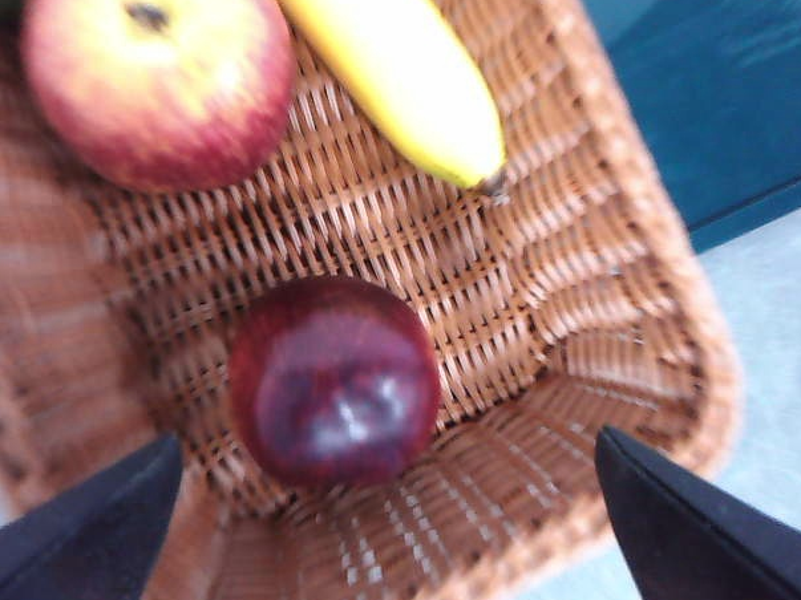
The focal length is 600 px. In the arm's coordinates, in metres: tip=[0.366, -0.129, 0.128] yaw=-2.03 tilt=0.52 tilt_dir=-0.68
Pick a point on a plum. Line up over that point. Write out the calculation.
Plum: at (335, 380)
Spot straight below the gripper: (380, 436)
Offset right in the image ≈ -0.012 m
Offset up in the image ≈ 0.014 m
Image right, in the arm's axes = (cos(yaw), sin(yaw)) = (cos(-2.03), sin(-2.03)) = (-0.443, -0.896)
Image up, in the arm's axes = (-sin(yaw), cos(yaw)) = (0.896, -0.443)
Move = offset right × image right + offset up × image up = -0.012 × (-0.443, -0.896) + 0.014 × (0.896, -0.443) = (0.018, 0.005) m
Goal = tip + move = (0.366, -0.129) + (0.018, 0.005) = (0.384, -0.124) m
Length of the move = √(0.018² + 0.005²) = 0.019 m
Lined up to begin with (within 0.02 m)? 0.019 < 0.02, so yes
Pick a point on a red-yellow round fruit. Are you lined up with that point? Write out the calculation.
Red-yellow round fruit: at (156, 82)
Spot straight below the gripper: (380, 436)
Offset right in the image ≈ -0.056 m
Offset up in the image ≈ 0.087 m
Image right, in the arm's axes = (cos(yaw), sin(yaw)) = (cos(-2.03), sin(-2.03)) = (-0.443, -0.896)
Image up, in the arm's axes = (-sin(yaw), cos(yaw)) = (0.896, -0.443)
Move = offset right × image right + offset up × image up = -0.056 × (-0.443, -0.896) + 0.087 × (0.896, -0.443) = (0.103, 0.012) m
Goal = tip + move = (0.366, -0.129) + (0.103, 0.012) = (0.469, -0.117) m
Length of the move = √(0.103² + 0.012²) = 0.104 m
Lined up (within 0.02 m)? 0.104 ≥ 0.02, so no
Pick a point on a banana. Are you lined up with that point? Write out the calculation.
Banana: at (403, 75)
Spot straight below the gripper: (380, 436)
Offset right in the image ≈ 0.009 m
Offset up in the image ≈ 0.107 m
Image right, in the arm's axes = (cos(yaw), sin(yaw)) = (cos(-2.03), sin(-2.03)) = (-0.443, -0.896)
Image up, in the arm's axes = (-sin(yaw), cos(yaw)) = (0.896, -0.443)
Move = offset right × image right + offset up × image up = 0.009 × (-0.443, -0.896) + 0.107 × (0.896, -0.443) = (0.092, -0.055) m
Goal = tip + move = (0.366, -0.129) + (0.092, -0.055) = (0.458, -0.184) m
Length of the move = √(0.092² + (-0.055)²) = 0.107 m
Lined up (within 0.02 m)? 0.107 ≥ 0.02, so no
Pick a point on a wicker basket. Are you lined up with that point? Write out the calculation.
Wicker basket: at (582, 316)
Spot straight below the gripper: (380, 436)
Offset right in the image ≈ 0.074 m
Offset up in the image ≈ 0.036 m
Image right, in the arm's axes = (cos(yaw), sin(yaw)) = (cos(-2.03), sin(-2.03)) = (-0.443, -0.896)
Image up, in the arm's axes = (-sin(yaw), cos(yaw)) = (0.896, -0.443)
Move = offset right × image right + offset up × image up = 0.074 × (-0.443, -0.896) + 0.036 × (0.896, -0.443) = (-0.001, -0.082) m
Goal = tip + move = (0.366, -0.129) + (-0.001, -0.082) = (0.365, -0.211) m
Length of the move = √((-0.001)² + (-0.082)²) = 0.082 m
Lined up (within 0.02 m)? 0.082 ≥ 0.02, so no
